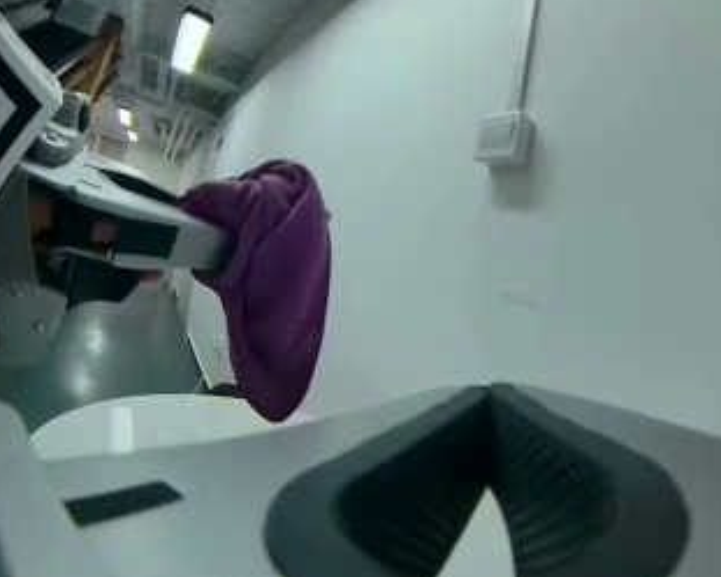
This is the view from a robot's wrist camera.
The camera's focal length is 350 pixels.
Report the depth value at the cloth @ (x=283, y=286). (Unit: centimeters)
~24.6 cm
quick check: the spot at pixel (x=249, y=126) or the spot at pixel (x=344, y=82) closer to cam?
the spot at pixel (x=344, y=82)
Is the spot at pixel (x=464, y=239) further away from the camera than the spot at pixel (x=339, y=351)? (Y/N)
N
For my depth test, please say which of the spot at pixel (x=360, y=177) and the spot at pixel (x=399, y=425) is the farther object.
the spot at pixel (x=360, y=177)
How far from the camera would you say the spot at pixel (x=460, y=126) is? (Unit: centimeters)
~64.7 cm
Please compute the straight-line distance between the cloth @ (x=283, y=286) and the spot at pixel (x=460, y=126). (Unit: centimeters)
~57.2 cm
